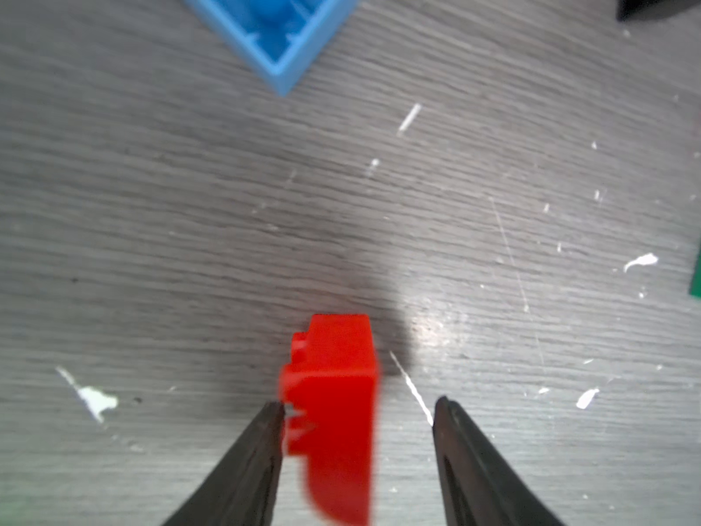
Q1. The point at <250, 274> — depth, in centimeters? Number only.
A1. 9.2

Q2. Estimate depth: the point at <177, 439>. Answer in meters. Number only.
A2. 0.102

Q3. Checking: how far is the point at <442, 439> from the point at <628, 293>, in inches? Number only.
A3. 4.1

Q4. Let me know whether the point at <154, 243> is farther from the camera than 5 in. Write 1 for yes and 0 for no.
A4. 0

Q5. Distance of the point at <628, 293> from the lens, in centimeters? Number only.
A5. 11.9

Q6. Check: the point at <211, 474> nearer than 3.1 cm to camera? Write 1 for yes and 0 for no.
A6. 0

